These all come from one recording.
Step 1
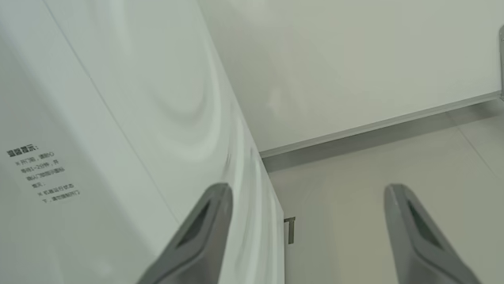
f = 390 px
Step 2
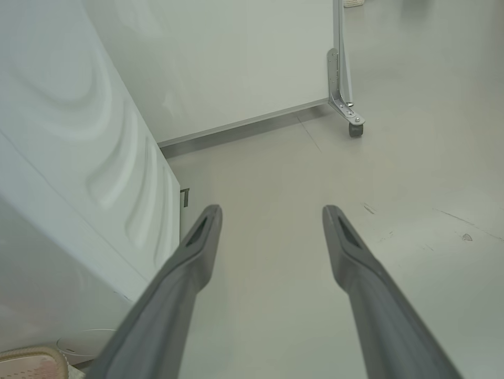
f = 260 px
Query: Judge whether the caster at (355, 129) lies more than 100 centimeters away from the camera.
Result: No.
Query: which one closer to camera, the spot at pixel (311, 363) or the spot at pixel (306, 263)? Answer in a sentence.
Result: The spot at pixel (311, 363) is nearer.
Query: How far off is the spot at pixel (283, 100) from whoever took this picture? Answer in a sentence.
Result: The depth is 89.0 centimeters.
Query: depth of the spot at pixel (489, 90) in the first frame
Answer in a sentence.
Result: Its depth is about 87.9 centimeters.
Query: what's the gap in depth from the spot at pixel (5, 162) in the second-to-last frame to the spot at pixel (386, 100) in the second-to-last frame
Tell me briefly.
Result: Approximately 62.7 centimeters.
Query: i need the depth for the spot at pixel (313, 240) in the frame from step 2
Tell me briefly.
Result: About 57.4 centimeters.
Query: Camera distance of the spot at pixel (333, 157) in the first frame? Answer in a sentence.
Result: It's roughly 103.8 centimeters from the lens.
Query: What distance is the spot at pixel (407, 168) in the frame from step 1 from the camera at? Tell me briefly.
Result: Close to 87.8 centimeters.
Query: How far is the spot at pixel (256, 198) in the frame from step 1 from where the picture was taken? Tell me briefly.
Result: Roughly 66.5 centimeters from the viewpoint.
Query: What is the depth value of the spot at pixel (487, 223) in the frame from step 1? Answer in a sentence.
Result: The spot at pixel (487, 223) in the frame from step 1 sits about 65.5 centimeters away.
